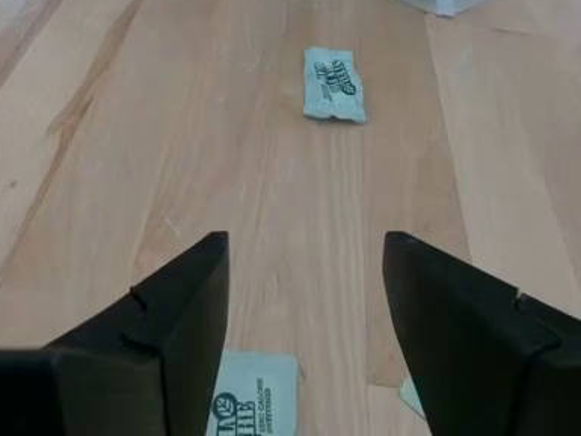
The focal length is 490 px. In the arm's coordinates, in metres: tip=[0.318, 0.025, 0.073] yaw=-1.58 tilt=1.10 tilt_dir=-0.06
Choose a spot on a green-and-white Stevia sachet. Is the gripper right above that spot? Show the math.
Green-and-white Stevia sachet: pixel (334, 83)
Spot straight below the gripper: (262, 387)
Error right in the image ≈ 0.042 m
Error up in the image ≈ 0.162 m
Image right, in the arm's axes = (cos(yaw), sin(yaw)) = (cos(-1.58), sin(-1.58)) = (-0.009, -1.000)
Image up, in the arm's axes = (-sin(yaw), cos(yaw)) = (1.000, -0.009)
Move = error right × image right + error up × image up = 0.042 × (-0.009, -1.000) + 0.162 × (1.000, -0.009) = (0.162, -0.043) m
Goal = tip + move = (0.318, 0.025) + (0.162, -0.043) = (0.480, -0.018) m
Distance to move = √(0.162² + (-0.043)²) = 0.168 m
Lined up (within 0.02 m)? 0.168 ≥ 0.02, so no
